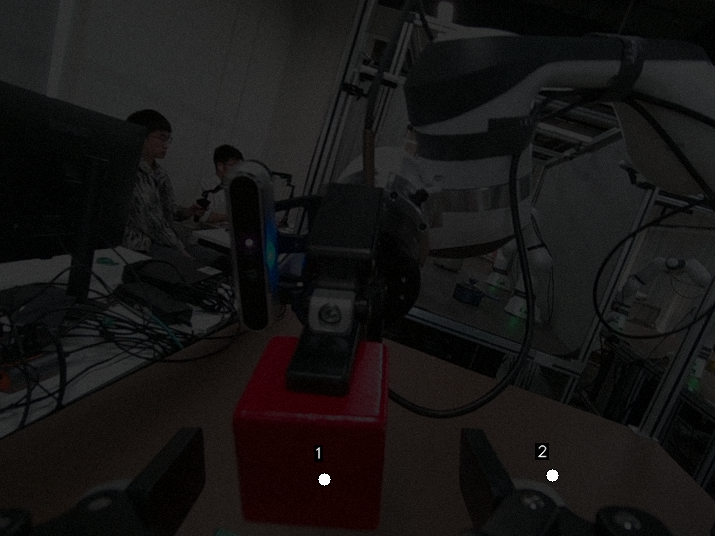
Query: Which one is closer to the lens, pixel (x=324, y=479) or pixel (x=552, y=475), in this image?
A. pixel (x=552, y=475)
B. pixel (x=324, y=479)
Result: B.
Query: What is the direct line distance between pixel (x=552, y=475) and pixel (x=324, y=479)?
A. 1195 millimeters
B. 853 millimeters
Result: B.
